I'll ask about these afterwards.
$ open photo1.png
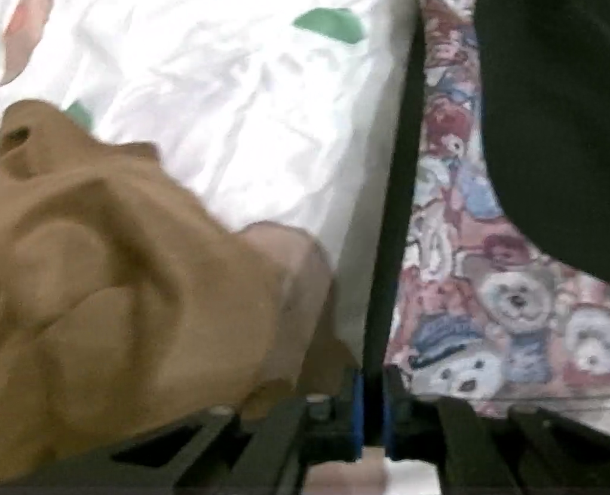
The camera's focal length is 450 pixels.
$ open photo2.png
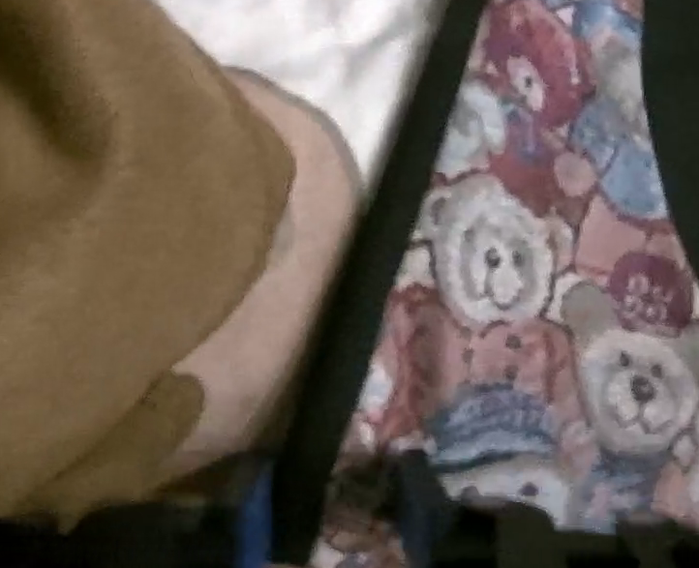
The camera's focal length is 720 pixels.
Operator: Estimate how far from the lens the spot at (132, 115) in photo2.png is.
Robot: The estimated depth of the spot at (132, 115) in photo2.png from the camera is 0.095 m.
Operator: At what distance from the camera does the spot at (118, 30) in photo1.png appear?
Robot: The depth of the spot at (118, 30) in photo1.png is 0.305 m.
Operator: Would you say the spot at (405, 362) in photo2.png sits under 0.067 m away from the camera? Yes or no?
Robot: no
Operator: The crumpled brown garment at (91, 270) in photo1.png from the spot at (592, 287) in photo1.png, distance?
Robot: The 3D distance between the crumpled brown garment at (91, 270) in photo1.png and the spot at (592, 287) in photo1.png comes to 0.238 m.
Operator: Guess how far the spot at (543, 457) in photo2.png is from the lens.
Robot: The spot at (543, 457) in photo2.png lies at roughly 0.159 m from the camera.
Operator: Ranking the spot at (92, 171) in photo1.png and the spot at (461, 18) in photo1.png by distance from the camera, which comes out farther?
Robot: Between the spot at (92, 171) in photo1.png and the spot at (461, 18) in photo1.png, the more distant from the lens is the spot at (461, 18) in photo1.png.
